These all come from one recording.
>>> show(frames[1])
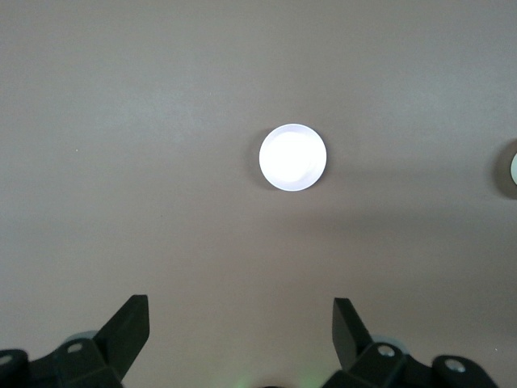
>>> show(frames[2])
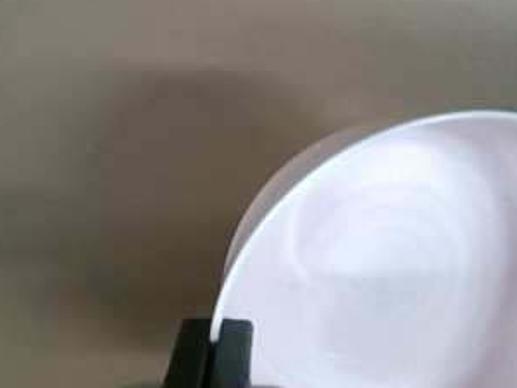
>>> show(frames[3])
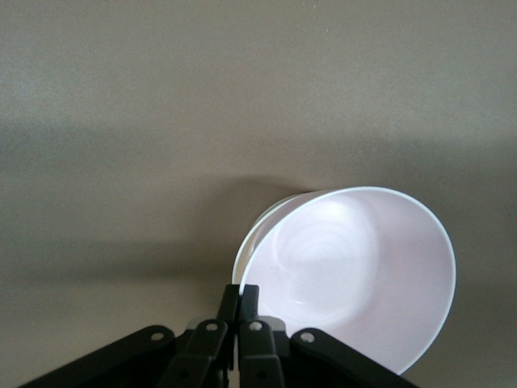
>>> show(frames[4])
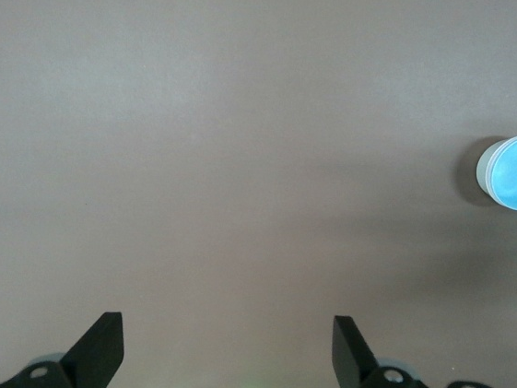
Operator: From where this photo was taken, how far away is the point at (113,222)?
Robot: 62.3 cm
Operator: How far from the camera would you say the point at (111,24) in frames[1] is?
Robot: 56.8 cm
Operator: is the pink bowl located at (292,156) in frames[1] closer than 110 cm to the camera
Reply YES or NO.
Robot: YES
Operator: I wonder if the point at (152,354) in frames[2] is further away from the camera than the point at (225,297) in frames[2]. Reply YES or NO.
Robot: YES
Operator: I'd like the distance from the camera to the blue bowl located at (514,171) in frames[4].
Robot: 57.1 cm
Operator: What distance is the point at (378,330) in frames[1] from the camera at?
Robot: 65.3 cm
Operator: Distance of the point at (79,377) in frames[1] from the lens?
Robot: 8.6 cm
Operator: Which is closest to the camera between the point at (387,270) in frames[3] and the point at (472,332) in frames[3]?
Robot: The point at (387,270) in frames[3]
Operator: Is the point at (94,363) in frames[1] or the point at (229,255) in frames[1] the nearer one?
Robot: The point at (94,363) in frames[1]
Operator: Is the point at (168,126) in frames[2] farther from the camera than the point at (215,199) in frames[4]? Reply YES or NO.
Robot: NO
